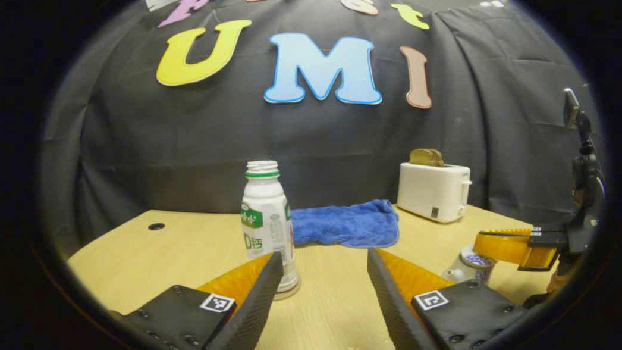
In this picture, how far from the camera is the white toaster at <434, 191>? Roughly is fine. 17 inches
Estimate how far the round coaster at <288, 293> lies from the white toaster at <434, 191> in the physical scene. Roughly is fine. 18 inches
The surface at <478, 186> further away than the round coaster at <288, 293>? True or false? True
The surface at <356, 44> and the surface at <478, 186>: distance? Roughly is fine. 33 inches
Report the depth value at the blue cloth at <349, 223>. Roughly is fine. 17 inches
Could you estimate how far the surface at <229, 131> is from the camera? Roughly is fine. 20 inches
